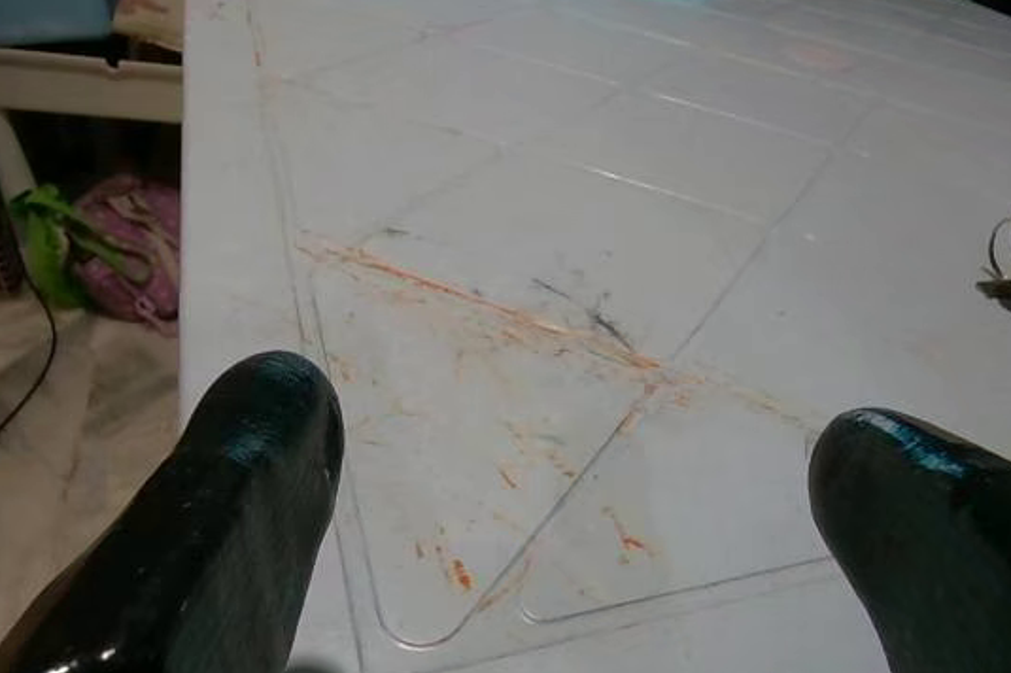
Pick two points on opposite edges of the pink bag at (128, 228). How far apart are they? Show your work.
Physical size: about 21.7 cm
Endpoints: (123, 317), (131, 176)
Size in pixels = sqrt((131 - 123)^2 + (317 - 176)^2) = 141 px
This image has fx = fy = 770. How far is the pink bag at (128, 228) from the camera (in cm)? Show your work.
Depth = focal length * physical size / size in pixels = 770 * 21.7 / 141 = 118.5 cm
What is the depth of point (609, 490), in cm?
18.2
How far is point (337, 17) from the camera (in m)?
0.420
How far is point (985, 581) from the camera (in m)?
0.070
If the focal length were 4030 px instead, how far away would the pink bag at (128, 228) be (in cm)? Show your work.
Depth = focal length * physical size / size in pixels = 4030 * 21.7 / 141 = 620.2 cm
